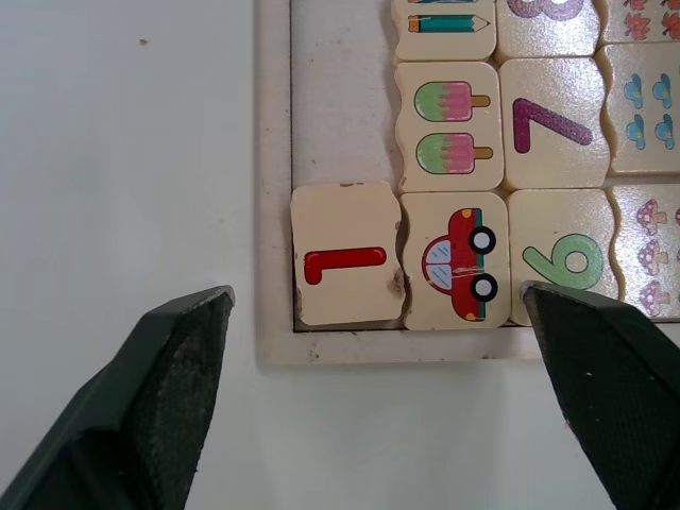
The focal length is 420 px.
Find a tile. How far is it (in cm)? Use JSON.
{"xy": [345, 223], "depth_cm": 10.6}
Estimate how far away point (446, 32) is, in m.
0.11
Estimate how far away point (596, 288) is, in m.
0.11
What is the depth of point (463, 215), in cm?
10.7
